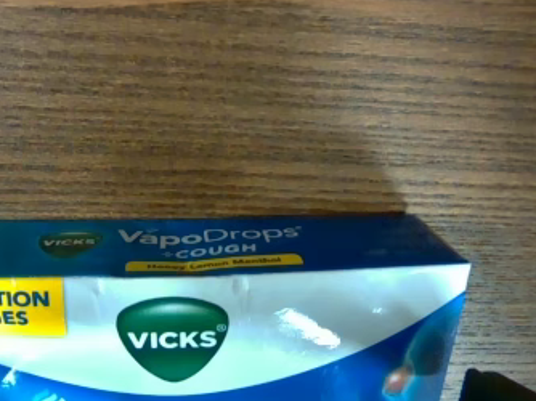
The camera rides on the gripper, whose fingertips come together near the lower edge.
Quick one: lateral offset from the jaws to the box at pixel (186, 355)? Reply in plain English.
0.6 cm to the left to line up with the box at pixel (186, 355).
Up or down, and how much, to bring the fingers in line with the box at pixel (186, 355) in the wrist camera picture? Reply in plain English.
0.7 cm up in the tool frame.
